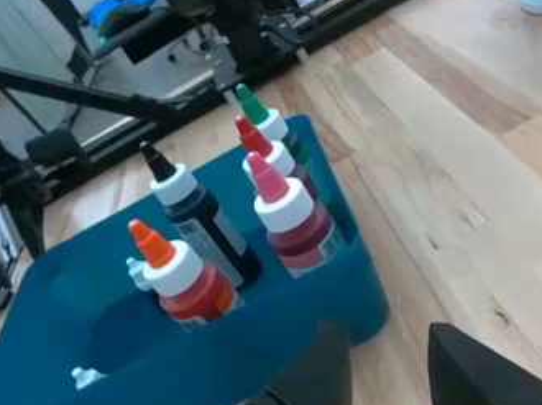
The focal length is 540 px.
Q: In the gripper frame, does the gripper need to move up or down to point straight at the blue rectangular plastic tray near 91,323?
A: down
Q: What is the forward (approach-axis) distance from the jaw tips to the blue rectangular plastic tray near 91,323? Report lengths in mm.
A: 287
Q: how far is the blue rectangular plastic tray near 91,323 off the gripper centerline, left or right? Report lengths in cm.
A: 21.2 to the left
